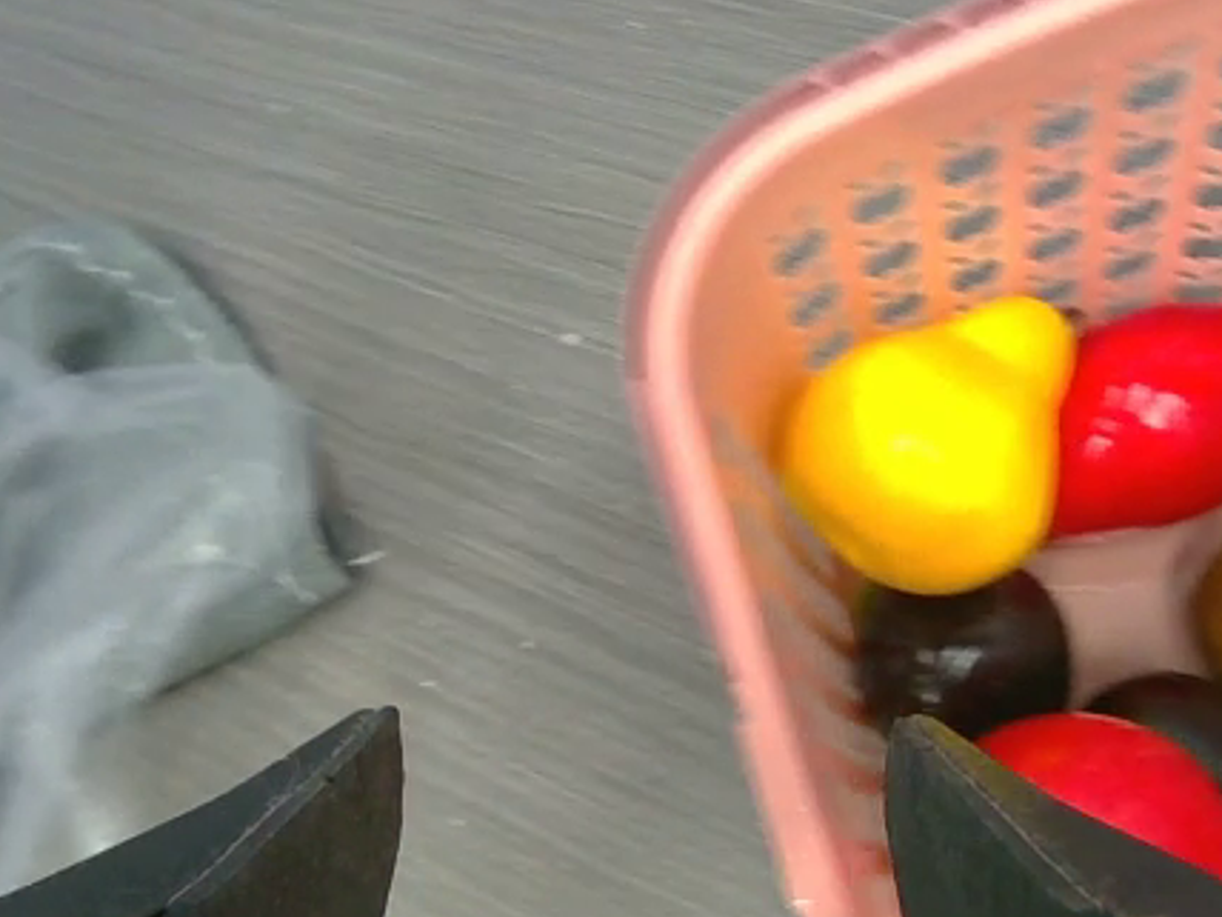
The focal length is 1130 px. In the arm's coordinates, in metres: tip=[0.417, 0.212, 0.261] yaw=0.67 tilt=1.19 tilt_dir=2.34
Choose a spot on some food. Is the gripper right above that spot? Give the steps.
Food: at (929, 449)
Spot straight below the gripper: (832, 864)
Offset right in the picture ~ 0.042 m
Offset up in the picture ~ 0.088 m
Picture right, in the arm's axes = (cos(yaw), sin(yaw)) = (cos(0.67), sin(0.67)) = (0.784, 0.621)
Picture up, in the arm's axes = (-sin(yaw), cos(yaw)) = (-0.621, 0.784)
Move = offset right * picture right + offset up * picture up = 0.042 * (0.784, 0.621) + 0.088 * (-0.621, 0.784) = (-0.022, 0.095) m
New position = tip + move = (0.417, 0.212) + (-0.022, 0.095) = (0.395, 0.307) m
Length of the move = sqrt((-0.022)**2 + 0.095**2) = 0.098 m
Lined up (within 0.02 m)? 0.098 >= 0.02, so no
